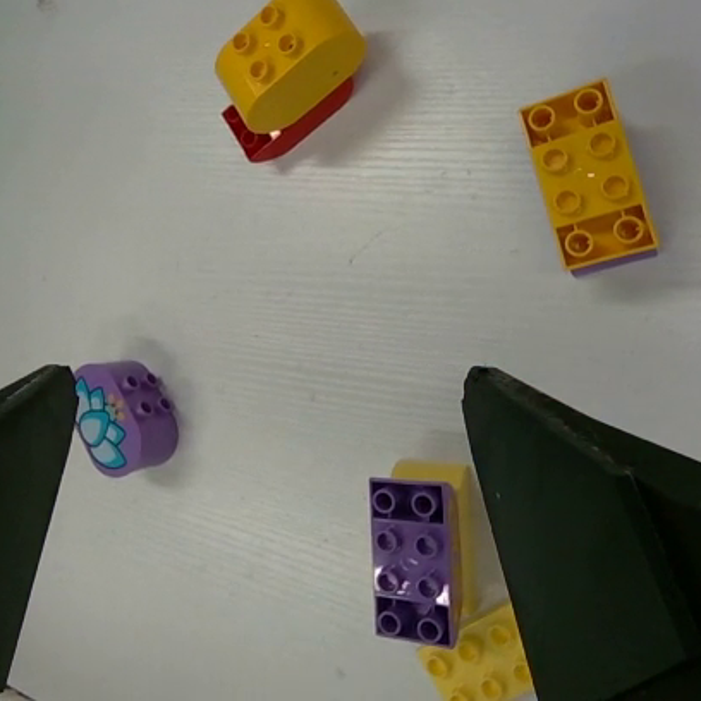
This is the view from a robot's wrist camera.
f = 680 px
Question: The arm sets a ruler down so it separates the yellow rounded brick at (299,47) from the purple brick at (414,516). Which side of the ruler is the yellow rounded brick at (299,47) on in the image, right or left?
[A] right
[B] left
Answer: B

Question: If I put my fingers on the right side of the purple brick at (414,516), from the camera's view, are they between the purple brick at (414,516) and the yellow rounded brick at (299,47)?
[A] yes
[B] no
Answer: B

Question: Sliding a ruler held flat across the picture from its bottom edge upward, which of the yellow rounded brick at (299,47) or the purple brick at (414,516) does the ruler reach first?
[A] the purple brick
[B] the yellow rounded brick
Answer: A

